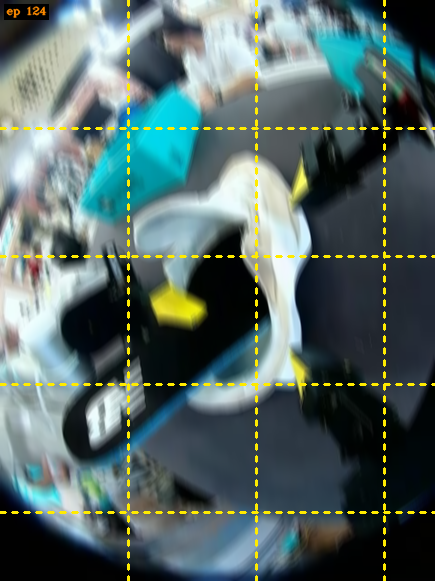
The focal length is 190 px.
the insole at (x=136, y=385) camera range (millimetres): 85
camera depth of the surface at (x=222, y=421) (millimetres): 212
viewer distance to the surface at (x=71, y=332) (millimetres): 138
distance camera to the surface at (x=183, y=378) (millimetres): 90
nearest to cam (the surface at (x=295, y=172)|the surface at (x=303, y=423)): surface at (x=303, y=423)
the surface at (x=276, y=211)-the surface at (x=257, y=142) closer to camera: surface at (x=276, y=211)
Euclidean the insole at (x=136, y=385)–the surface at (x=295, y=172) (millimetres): 298
